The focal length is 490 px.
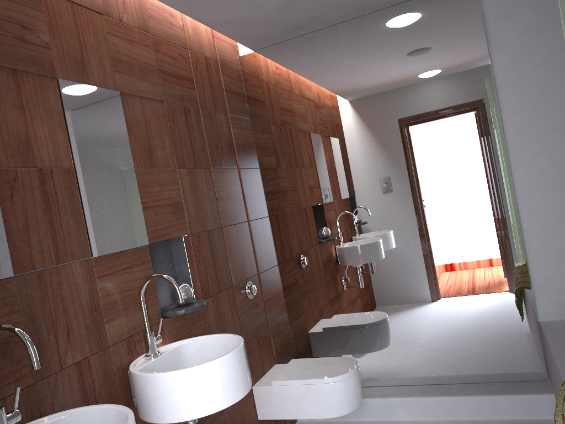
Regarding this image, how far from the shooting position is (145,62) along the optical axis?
86.9 inches

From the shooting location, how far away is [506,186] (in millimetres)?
2633

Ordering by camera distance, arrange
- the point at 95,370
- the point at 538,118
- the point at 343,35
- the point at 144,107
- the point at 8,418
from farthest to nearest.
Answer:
the point at 343,35
the point at 538,118
the point at 144,107
the point at 95,370
the point at 8,418

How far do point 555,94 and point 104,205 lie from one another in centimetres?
227

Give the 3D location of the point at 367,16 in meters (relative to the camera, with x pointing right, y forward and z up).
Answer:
(0.49, 2.82, 1.13)

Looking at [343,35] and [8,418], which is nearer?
[8,418]

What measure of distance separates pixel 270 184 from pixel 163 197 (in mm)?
1081

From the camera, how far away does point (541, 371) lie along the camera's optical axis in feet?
8.67

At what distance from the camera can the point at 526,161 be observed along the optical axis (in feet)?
8.55

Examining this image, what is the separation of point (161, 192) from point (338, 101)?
4.26 ft

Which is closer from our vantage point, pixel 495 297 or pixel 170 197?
pixel 170 197

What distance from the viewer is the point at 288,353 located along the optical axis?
3076 mm

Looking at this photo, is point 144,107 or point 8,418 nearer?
point 8,418

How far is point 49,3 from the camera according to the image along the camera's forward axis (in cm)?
173

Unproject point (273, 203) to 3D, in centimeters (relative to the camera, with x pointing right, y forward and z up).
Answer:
(-6, 314, 5)

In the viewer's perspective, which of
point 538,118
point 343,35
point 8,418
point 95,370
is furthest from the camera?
point 343,35

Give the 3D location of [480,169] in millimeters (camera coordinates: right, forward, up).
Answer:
(1083, 2672, 234)

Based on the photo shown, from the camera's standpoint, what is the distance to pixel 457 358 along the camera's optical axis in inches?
110

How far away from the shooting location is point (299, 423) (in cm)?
298

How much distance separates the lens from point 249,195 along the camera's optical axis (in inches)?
115

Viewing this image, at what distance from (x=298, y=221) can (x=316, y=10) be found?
123 cm

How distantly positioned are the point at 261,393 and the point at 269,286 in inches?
25.4

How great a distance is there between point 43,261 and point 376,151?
1.94 meters
